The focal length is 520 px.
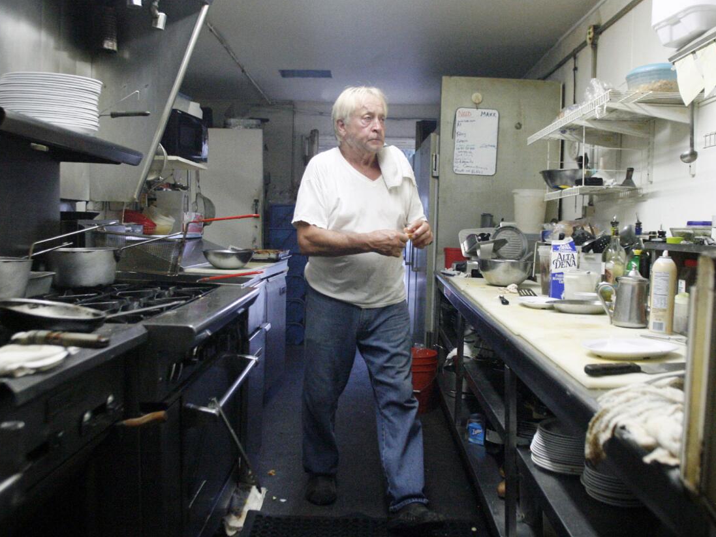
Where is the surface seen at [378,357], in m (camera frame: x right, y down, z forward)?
(0.08, 0.36, 2.08)

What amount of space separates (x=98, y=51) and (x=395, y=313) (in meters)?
1.81

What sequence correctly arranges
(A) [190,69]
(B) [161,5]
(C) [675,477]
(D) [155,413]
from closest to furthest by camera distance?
(C) [675,477]
(D) [155,413]
(B) [161,5]
(A) [190,69]

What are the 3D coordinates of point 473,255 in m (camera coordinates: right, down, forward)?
(0.70, -0.08, 3.14)

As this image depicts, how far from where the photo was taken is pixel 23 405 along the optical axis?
0.76m

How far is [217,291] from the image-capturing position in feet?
5.93

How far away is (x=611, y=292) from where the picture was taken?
1671mm

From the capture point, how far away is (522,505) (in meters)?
1.73

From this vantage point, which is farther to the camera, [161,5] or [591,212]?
[591,212]

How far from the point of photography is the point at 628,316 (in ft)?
4.91

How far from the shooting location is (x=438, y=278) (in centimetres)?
337

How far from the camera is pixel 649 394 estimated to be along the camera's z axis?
31.6 inches

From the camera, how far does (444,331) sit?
11.1 feet

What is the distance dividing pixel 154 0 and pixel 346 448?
2298mm

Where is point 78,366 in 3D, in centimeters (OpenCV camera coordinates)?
(-48, 17, 88)

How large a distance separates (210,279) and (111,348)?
114cm

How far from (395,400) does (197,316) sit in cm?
95

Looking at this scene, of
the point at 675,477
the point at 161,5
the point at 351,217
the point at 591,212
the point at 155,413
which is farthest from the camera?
the point at 591,212

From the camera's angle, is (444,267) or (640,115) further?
(444,267)

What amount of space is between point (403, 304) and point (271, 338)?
142cm

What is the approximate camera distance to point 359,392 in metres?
3.63

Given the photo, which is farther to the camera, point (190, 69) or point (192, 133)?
point (190, 69)

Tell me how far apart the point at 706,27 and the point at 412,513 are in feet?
6.25
